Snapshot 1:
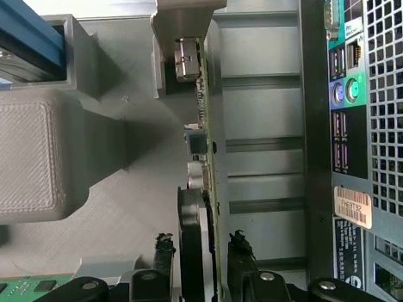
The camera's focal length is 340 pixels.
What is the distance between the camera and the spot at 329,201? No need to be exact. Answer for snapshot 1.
about 21 centimetres
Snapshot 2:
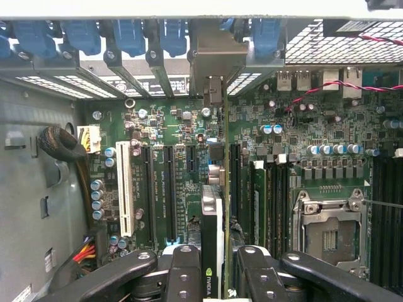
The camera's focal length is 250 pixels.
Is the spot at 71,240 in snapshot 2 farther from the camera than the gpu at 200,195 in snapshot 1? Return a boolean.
true
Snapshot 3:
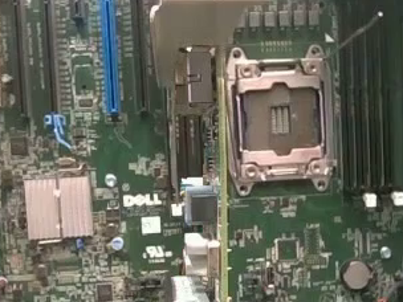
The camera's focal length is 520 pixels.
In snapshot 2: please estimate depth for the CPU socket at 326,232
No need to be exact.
about 24 centimetres
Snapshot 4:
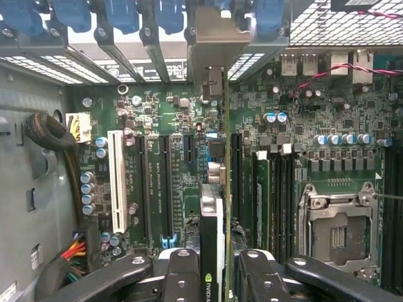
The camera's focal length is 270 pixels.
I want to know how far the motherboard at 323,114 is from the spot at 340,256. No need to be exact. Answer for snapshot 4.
about 13 centimetres
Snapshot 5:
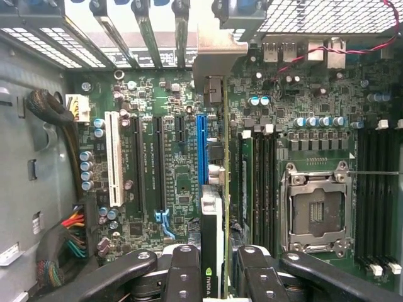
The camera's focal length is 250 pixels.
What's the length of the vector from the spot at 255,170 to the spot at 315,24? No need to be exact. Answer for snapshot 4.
about 12 centimetres
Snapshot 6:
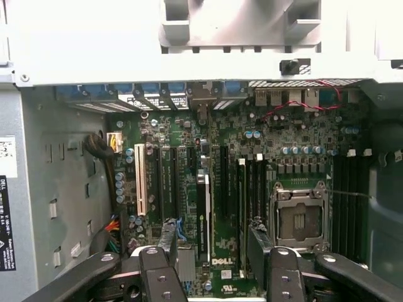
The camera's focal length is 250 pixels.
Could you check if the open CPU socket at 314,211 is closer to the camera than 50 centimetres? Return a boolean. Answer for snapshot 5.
true
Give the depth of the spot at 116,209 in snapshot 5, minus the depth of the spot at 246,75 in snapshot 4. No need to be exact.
4 centimetres
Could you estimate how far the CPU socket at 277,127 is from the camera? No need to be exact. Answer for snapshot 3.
about 37 centimetres
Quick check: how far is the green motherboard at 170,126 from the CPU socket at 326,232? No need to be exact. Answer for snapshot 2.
about 19 centimetres
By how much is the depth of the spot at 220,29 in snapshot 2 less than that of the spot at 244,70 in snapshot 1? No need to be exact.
10 centimetres
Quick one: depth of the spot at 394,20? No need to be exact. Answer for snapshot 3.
about 39 centimetres
